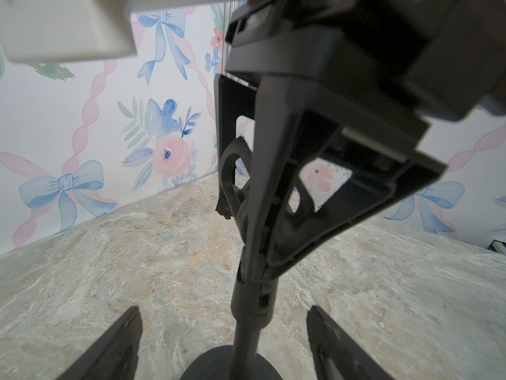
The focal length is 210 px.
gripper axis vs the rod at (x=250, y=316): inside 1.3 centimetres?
No.
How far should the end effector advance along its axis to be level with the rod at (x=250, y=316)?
1.2 centimetres.
